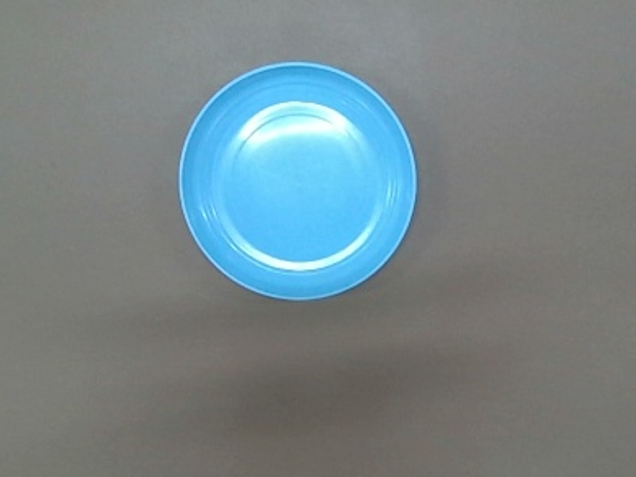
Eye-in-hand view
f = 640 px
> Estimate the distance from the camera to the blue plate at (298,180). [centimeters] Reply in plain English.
About 54.5 cm.
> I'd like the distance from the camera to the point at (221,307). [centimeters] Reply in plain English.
Around 56.8 cm.
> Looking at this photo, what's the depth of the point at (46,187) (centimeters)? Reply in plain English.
Approximately 55.4 cm.
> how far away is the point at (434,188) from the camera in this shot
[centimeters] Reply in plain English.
55.5 cm.
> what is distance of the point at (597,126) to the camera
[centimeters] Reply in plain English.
About 54.8 cm from the camera.
